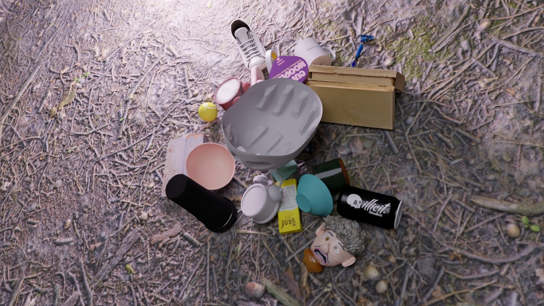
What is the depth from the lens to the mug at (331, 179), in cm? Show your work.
Edge pixels: (312, 166), (336, 195)
Physical size across the line of sight ≈ 10.1 cm
Size in the image = √((336 − 312)² + (195 − 166)²) = 38 px
Focal length ≈ 390 px
Depth = focal length × physical size / size in the image = 390 × 10.1 / 38 = 103.7 cm
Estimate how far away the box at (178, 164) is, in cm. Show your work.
Edge pixels: (202, 132), (162, 196)
Physical size across the line of sight ≈ 24.6 cm
Size in the image = √((202 − 162)² + (196 − 132)²) = 75 px
Depth = focal length × physical size / size in the image = 390 × 24.6 / 75 = 127.9 cm
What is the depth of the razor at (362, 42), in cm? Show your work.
Edge pixels: (365, 34), (355, 67)
Physical size across the line of sight ≈ 10.8 cm
Size in the image = √((365 − 355)² + (67 − 34)²) = 34 px
Depth = focal length × physical size / size in the image = 390 × 10.8 / 34 = 123.9 cm
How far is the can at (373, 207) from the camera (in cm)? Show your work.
Edge pixels: (337, 199), (401, 215)
Physical size across the line of sight ≈ 16.2 cm
Size in the image = √((401 − 337)² + (215 − 199)²) = 66 px
Depth = focal length × physical size / size in the image = 390 × 16.2 / 66 = 95.7 cm
